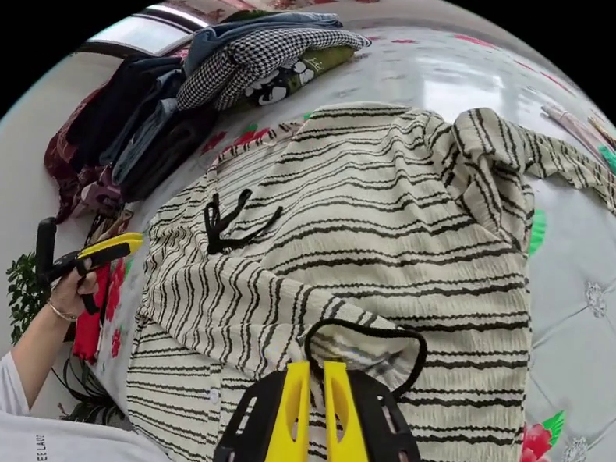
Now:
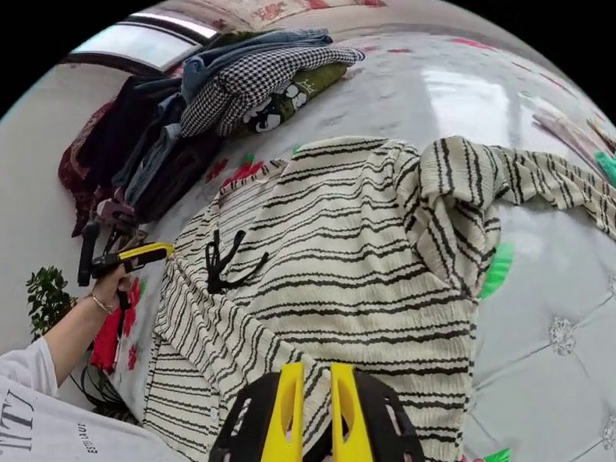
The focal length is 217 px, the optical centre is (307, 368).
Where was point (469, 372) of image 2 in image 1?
[529, 327]
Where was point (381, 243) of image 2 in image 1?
[420, 194]
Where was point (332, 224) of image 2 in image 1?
[361, 176]
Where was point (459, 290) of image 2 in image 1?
[510, 244]
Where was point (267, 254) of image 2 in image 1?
[282, 209]
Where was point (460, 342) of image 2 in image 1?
[518, 294]
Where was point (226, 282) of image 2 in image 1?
[231, 240]
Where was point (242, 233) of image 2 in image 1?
[249, 192]
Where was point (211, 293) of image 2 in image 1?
[212, 254]
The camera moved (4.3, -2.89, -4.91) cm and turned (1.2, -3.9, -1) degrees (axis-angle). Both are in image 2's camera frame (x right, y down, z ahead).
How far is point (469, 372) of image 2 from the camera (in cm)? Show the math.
Match in image 1: (529, 327)
Lens distortion: too large to triangulate
Estimated depth ≈ 15.1 cm
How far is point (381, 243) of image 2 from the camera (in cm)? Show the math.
Match in image 1: (420, 194)
Lens distortion: too large to triangulate
Estimated depth ≈ 19.0 cm
